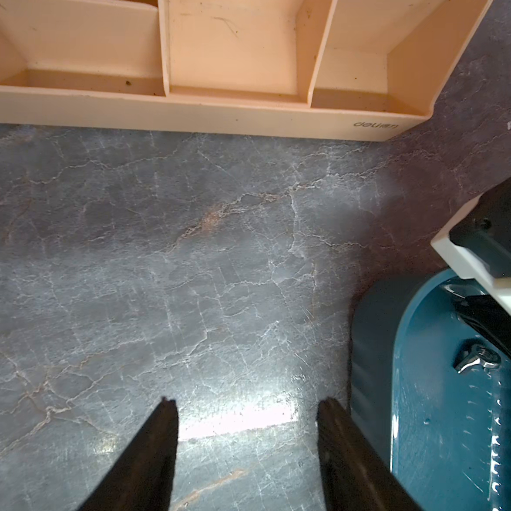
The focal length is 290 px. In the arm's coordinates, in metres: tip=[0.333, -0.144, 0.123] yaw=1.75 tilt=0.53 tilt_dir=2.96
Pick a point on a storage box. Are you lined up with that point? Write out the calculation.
Storage box: pixel (333, 63)
Going straight down, the gripper lands at: (214, 328)
Offset right in the picture ~ 0.085 m
Offset up in the picture ~ 0.179 m
Picture right, in the arm's axes = (cos(yaw), sin(yaw)) = (cos(1.75), sin(1.75)) = (-0.178, 0.984)
Picture up, in the arm's axes = (-sin(yaw), cos(yaw)) = (-0.984, -0.178)
Move = offset right * picture right + offset up * picture up = 0.085 * (-0.178, 0.984) + 0.179 * (-0.984, -0.178) = (-0.191, 0.052) m
Target = tip + move = (0.333, -0.144) + (-0.191, 0.052) = (0.142, -0.092) m
Length of the move = sqrt((-0.191)**2 + 0.052**2) = 0.198 m
Lined up (within 0.02 m)? 0.198 >= 0.02, so no
